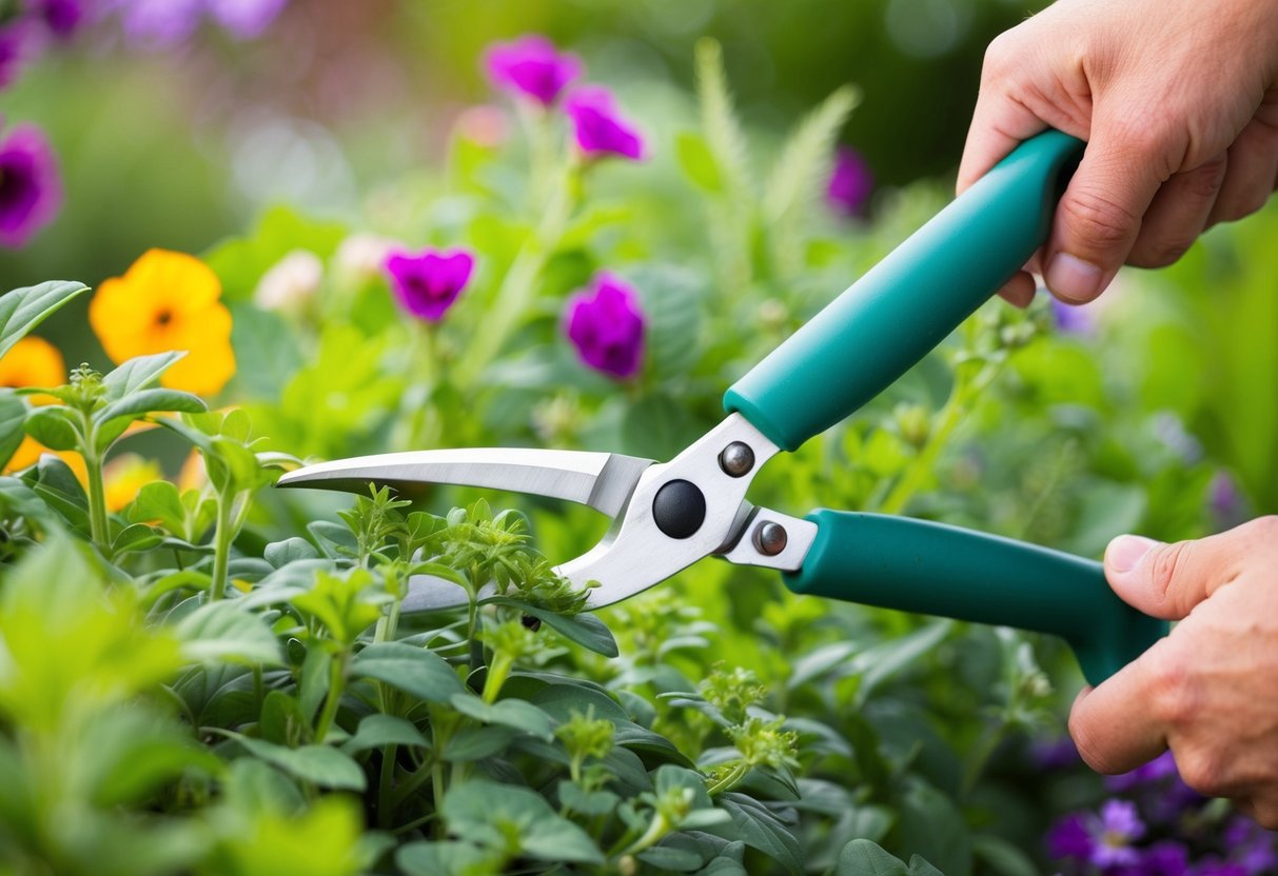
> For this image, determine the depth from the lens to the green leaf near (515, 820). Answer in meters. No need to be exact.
0.40 m
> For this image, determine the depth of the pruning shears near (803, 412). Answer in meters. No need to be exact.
0.49 m
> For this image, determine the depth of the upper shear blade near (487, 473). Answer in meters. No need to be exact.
0.49 m
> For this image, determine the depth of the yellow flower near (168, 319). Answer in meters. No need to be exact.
0.60 m
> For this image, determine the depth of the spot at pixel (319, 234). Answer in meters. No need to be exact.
0.78 m
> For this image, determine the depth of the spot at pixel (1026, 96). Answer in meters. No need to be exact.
0.55 m
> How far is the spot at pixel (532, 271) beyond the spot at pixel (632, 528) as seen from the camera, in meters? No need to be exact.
0.23 m
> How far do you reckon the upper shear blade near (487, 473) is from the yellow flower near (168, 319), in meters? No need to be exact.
0.18 m
